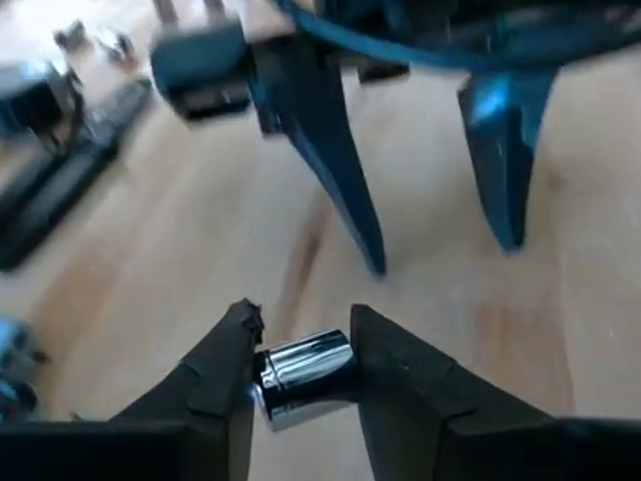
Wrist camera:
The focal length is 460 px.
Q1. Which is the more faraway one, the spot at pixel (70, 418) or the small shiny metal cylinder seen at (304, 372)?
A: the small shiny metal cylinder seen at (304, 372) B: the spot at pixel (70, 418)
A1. B: the spot at pixel (70, 418)

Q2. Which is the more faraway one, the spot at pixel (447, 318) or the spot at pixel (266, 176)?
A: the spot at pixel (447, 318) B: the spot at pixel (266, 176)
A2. B: the spot at pixel (266, 176)

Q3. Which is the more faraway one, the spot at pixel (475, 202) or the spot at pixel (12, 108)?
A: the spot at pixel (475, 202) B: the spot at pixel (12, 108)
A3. B: the spot at pixel (12, 108)

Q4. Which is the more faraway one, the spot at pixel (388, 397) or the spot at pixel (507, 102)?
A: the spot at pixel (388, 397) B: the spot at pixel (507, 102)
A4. B: the spot at pixel (507, 102)

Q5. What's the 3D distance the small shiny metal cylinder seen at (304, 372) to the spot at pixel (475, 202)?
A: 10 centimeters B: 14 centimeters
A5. B: 14 centimeters

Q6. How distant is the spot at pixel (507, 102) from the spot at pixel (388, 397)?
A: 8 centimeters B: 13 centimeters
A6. B: 13 centimeters

